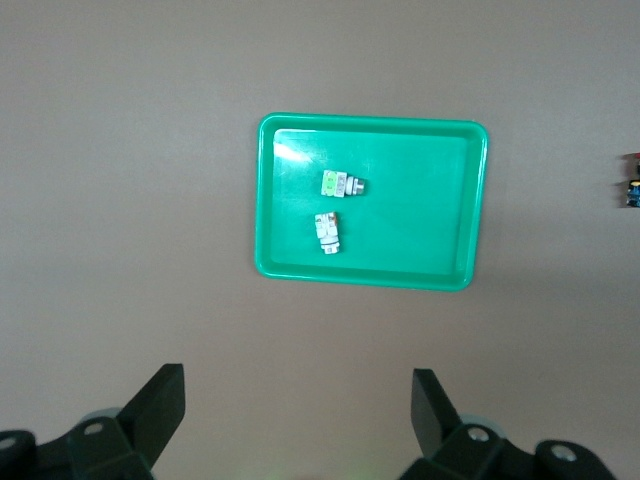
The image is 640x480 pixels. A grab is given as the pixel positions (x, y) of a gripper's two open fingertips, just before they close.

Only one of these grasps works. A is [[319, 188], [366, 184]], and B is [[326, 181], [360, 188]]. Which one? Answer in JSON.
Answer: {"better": "A", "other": "too_narrow"}

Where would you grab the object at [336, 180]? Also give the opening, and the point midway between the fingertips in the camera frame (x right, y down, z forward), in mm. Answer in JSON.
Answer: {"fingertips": [[340, 202], [346, 166]], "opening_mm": 56, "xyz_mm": [31, -91, 598]}

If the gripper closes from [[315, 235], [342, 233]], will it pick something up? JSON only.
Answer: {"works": true}

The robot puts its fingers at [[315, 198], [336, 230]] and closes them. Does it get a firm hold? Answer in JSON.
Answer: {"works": false, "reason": "finger_hits_object"}

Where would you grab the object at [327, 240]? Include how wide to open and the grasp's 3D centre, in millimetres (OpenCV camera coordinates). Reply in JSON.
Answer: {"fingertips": [[312, 233], [344, 229]], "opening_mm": 51, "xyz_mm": [8, -20, 612]}

